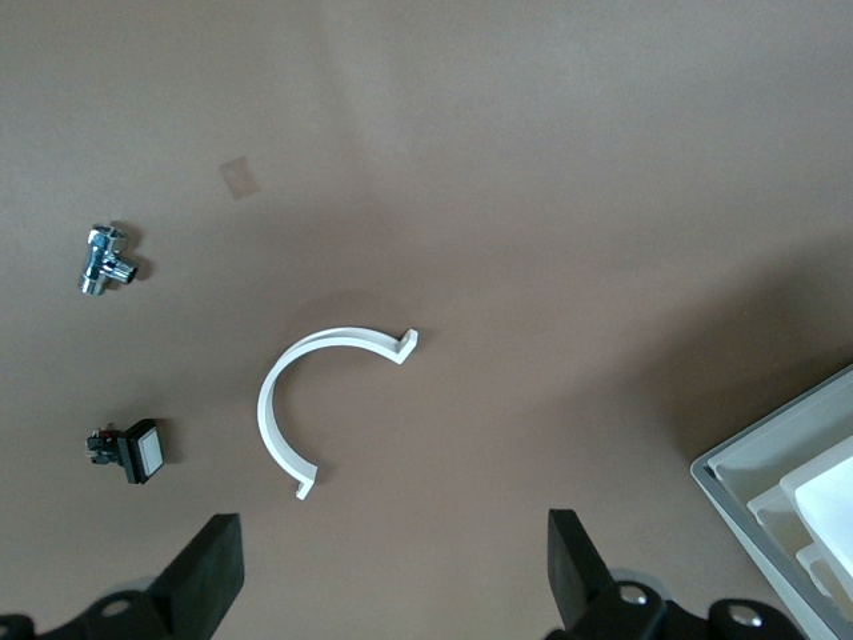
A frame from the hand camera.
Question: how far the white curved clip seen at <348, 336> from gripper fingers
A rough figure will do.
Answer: Roughly 30 centimeters.

